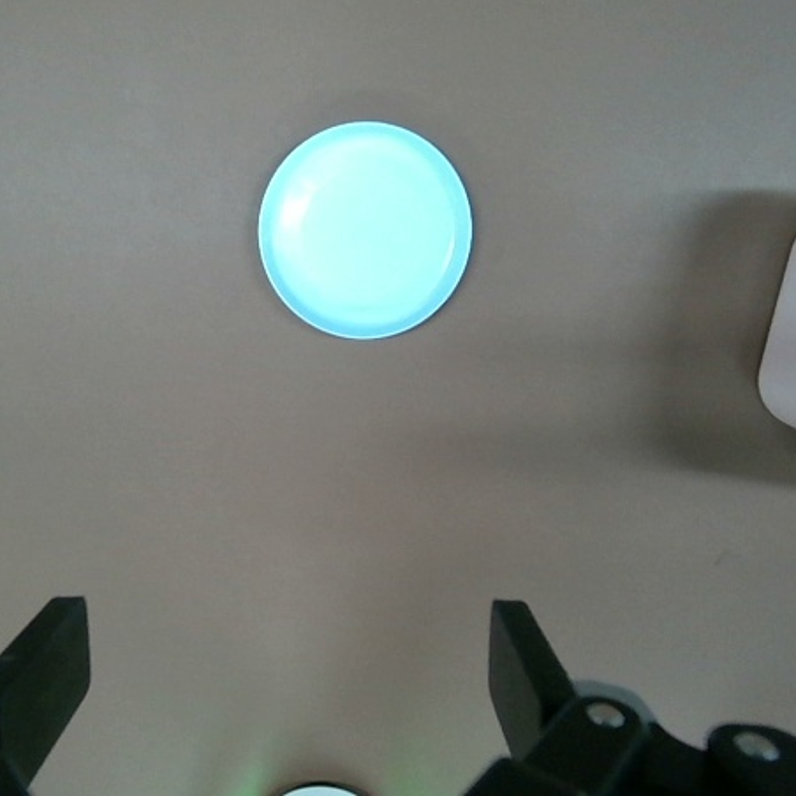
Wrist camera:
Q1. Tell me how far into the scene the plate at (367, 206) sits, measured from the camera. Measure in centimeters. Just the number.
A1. 59.8

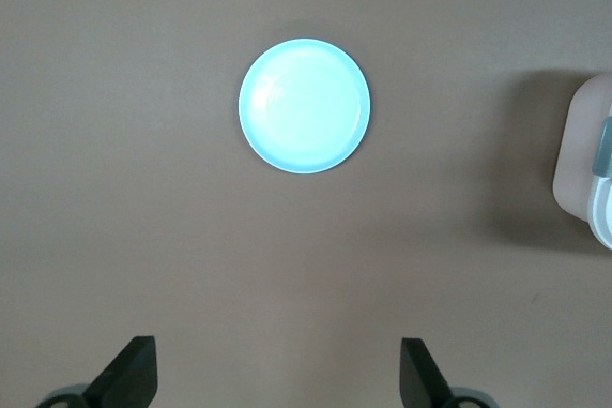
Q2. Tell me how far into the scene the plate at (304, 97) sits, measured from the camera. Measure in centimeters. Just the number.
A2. 58.8

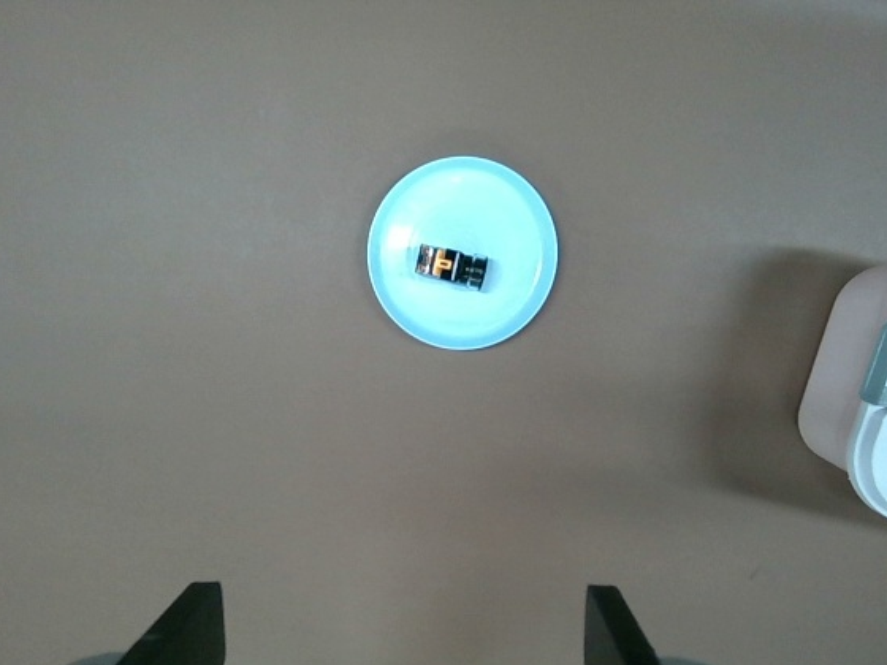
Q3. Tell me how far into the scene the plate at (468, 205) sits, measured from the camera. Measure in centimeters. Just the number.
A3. 59.9

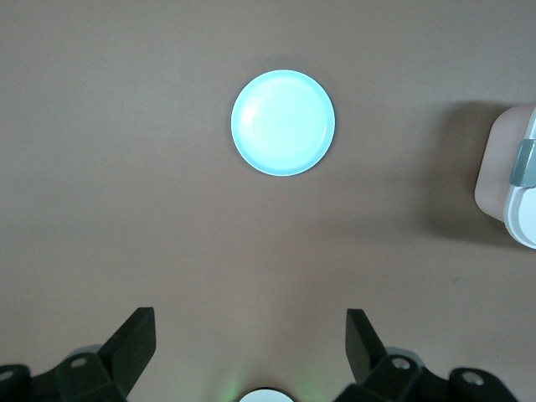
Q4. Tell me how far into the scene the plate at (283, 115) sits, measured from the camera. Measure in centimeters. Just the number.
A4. 58.5

